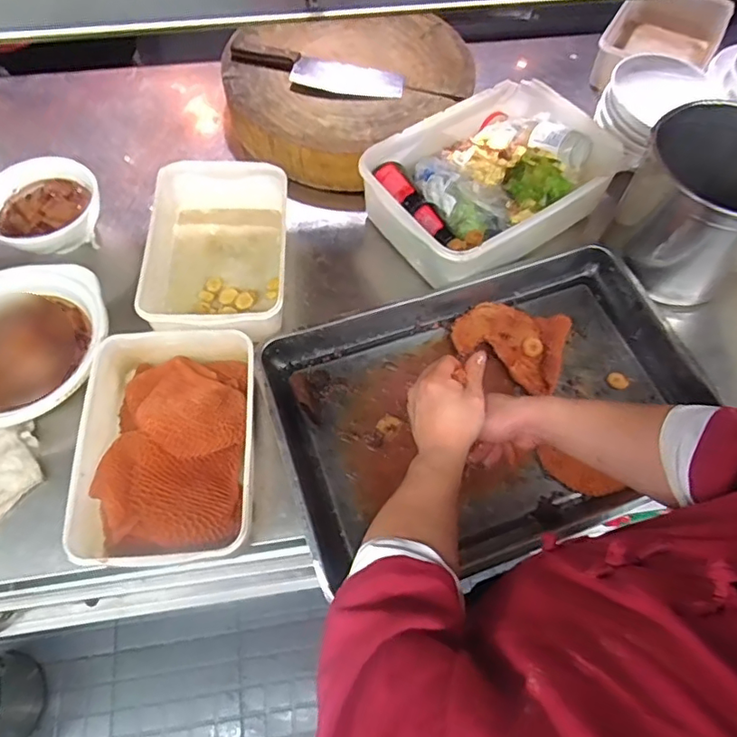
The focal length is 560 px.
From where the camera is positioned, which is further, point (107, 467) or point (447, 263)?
point (447, 263)

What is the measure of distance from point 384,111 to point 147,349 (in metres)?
0.589

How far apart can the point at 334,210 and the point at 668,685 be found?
0.885 meters

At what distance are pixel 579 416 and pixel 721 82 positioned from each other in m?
0.853

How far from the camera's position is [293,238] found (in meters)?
0.957

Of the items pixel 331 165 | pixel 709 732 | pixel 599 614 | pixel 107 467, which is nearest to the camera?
pixel 709 732

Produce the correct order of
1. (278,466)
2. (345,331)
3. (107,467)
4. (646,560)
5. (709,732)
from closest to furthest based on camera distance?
(709,732)
(646,560)
(107,467)
(278,466)
(345,331)

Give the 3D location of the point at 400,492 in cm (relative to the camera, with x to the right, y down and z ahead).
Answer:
(3.0, 11.8, 52.9)

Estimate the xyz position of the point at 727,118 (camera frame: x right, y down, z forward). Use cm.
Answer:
(54.2, -37.7, 83.2)

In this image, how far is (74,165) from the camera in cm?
89.6

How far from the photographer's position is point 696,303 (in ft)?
2.898

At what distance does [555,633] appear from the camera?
0.950ft

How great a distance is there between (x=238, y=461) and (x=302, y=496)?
3.97 inches

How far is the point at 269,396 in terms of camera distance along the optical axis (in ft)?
2.465

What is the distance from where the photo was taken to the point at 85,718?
132.4 cm

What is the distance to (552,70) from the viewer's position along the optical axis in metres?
1.177

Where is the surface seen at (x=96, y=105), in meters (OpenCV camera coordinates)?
(-0.546, -0.528, 1.110)

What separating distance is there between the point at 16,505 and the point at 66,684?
88.5 cm

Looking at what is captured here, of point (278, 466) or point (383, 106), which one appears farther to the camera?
point (383, 106)

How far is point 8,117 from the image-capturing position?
111.9cm

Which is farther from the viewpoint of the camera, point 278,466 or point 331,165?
point 331,165

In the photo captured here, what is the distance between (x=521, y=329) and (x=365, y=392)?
10.19 inches

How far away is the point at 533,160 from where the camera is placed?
0.915 m
